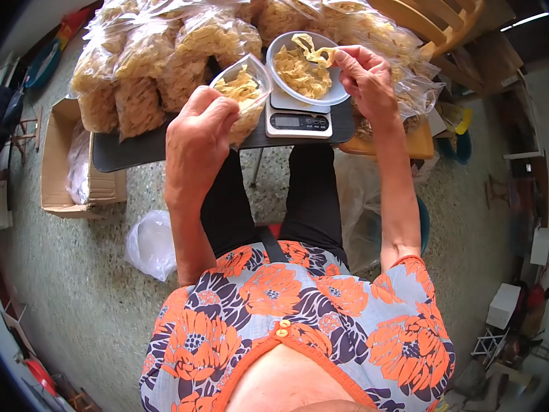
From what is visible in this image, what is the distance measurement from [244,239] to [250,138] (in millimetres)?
212

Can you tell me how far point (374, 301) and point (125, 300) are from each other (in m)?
1.155

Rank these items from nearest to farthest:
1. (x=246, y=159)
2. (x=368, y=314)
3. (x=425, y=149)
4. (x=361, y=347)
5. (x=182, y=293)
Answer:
(x=361, y=347)
(x=368, y=314)
(x=182, y=293)
(x=425, y=149)
(x=246, y=159)

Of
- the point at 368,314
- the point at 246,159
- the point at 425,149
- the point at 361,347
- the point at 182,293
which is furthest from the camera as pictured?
the point at 246,159

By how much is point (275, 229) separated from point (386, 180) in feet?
1.085

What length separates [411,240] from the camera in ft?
0.973

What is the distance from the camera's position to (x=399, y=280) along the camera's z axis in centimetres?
25.2

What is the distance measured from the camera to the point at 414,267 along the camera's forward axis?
254 mm

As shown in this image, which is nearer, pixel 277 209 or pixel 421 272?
pixel 421 272

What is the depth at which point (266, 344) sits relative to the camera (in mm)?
182

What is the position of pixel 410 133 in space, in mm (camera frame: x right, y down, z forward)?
(424, -229, 533)

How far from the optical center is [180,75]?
263 mm

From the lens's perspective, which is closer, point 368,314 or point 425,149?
point 368,314

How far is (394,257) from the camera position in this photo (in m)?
0.315

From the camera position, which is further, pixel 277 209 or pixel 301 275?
pixel 277 209

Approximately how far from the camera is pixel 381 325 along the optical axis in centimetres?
20.8

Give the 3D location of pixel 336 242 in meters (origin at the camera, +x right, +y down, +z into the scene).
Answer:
(0.147, 0.089, 0.486)

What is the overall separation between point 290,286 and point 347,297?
91 mm

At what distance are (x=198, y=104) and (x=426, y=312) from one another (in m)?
0.361

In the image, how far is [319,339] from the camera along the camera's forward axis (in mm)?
190

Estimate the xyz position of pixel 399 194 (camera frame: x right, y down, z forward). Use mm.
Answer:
(195, -17, 290)

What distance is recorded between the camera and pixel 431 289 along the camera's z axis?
23.2 centimetres

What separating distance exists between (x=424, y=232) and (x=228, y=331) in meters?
1.156
